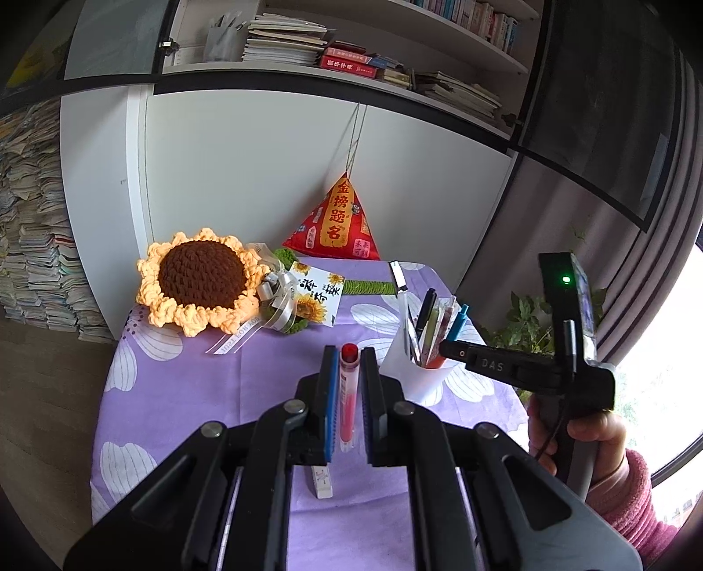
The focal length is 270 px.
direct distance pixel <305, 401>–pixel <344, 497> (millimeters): 211
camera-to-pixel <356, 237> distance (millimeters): 571
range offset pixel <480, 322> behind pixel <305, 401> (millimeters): 886
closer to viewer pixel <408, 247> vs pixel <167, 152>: pixel <167, 152>
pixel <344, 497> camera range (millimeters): 208
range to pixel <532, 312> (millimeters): 583
